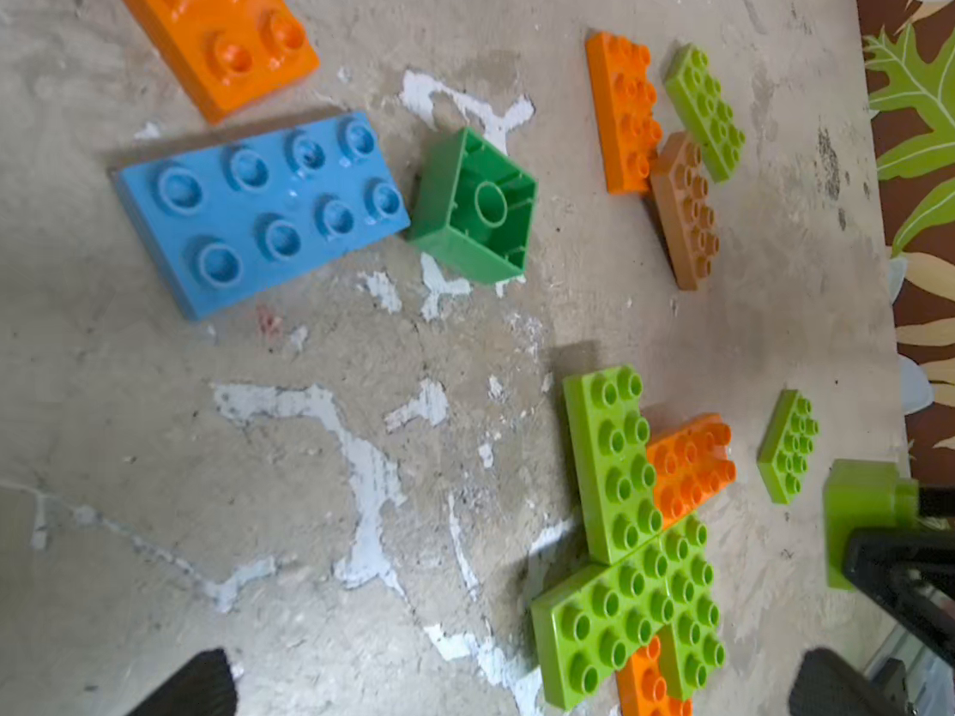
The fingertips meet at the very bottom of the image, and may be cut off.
Prompt: Compute the depth of the cross in camera coordinates.
Response: It's about 21.2 centimeters away.

Prompt: How far left or right of the fingertips is the lime green square brick?
Response: 10.5 centimeters right or so.

Prompt: Which way is the cross from the gripper, left or right?
Response: Going by the photo, right.

Prompt: Question for the scene: gripper goes 5 centimeters ahead in its facing direction — is the lime green square brick still beyond it? (Y/N)
Response: Y

